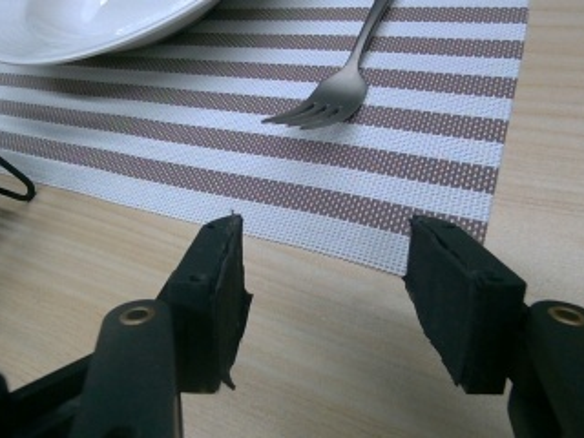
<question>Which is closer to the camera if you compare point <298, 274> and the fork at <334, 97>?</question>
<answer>Point <298, 274> is in front.</answer>
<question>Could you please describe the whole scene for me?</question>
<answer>A brown and white striped placemat lies on a light, wood-look surface, with a fork and part of a glossy white dish on it. Two black gripper fingers reach in from the bottom of the view, and part of a thin black object shows at the left edge.</answer>
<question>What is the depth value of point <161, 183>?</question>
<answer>About 17.7 centimetres from the camera.</answer>
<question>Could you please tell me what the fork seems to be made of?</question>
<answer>Metal, perhaps stainless steel.</answer>
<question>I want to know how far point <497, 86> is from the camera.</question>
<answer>About 15.8 centimetres from the camera.</answer>
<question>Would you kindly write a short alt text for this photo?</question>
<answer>A robot gripper faces a striped placemat with a fork and a white dish on a wooden-looking table.</answer>
